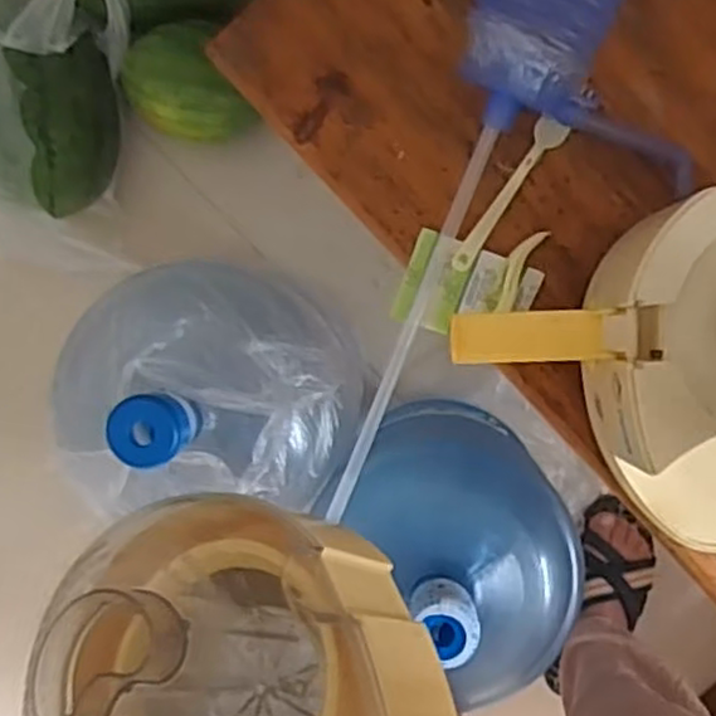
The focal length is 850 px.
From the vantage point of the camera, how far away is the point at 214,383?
0.71 meters

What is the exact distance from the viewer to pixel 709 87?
21.85 inches

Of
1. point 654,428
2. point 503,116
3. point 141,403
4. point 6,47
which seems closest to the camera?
point 654,428

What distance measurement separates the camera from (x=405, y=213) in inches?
22.76

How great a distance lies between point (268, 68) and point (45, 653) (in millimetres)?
392

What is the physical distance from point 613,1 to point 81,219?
0.75 meters

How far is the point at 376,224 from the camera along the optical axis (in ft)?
1.91

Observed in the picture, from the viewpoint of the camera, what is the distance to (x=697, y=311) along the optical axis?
437 millimetres

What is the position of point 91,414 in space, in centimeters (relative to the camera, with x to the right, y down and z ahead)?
(-23.0, 5.1, 74.0)

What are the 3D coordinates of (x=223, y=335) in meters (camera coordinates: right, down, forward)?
(-0.112, -0.018, 0.719)

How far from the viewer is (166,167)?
111.0 centimetres

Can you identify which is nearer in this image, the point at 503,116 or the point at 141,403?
the point at 503,116

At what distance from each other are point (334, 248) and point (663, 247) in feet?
2.52

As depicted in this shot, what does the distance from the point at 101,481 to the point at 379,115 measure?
38.9 cm

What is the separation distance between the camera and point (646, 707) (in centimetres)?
81.3

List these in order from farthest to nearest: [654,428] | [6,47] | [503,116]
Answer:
[6,47] > [503,116] > [654,428]

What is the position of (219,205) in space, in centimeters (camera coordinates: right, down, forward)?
(-17.8, -19.5, 112.6)

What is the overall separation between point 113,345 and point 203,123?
39.2 centimetres

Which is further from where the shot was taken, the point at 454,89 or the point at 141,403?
the point at 141,403

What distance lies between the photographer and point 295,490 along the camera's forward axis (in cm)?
75.2

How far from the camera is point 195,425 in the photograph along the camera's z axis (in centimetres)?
70.9

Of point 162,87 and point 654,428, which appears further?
point 162,87

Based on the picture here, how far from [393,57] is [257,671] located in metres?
0.40
